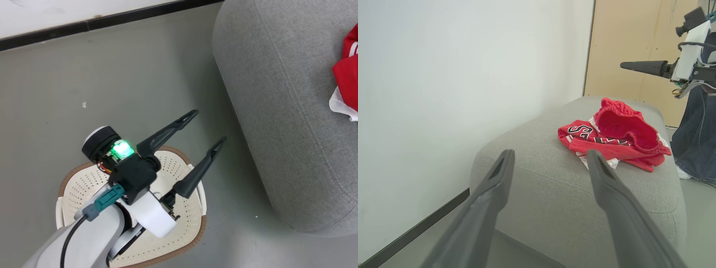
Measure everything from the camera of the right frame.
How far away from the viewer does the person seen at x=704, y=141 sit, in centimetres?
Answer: The person seen at x=704, y=141 is at a depth of 80.5 cm.
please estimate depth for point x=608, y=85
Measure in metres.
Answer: Along the camera's viewing axis, point x=608, y=85 is 1.743 m out.
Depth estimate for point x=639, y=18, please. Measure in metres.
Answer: Point x=639, y=18 is at a depth of 1.466 m.
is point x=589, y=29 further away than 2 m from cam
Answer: nope
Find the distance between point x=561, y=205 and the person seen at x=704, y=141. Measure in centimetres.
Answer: The distance separating point x=561, y=205 and the person seen at x=704, y=141 is roughly 87.3 cm.
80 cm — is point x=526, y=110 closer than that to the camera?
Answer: nope
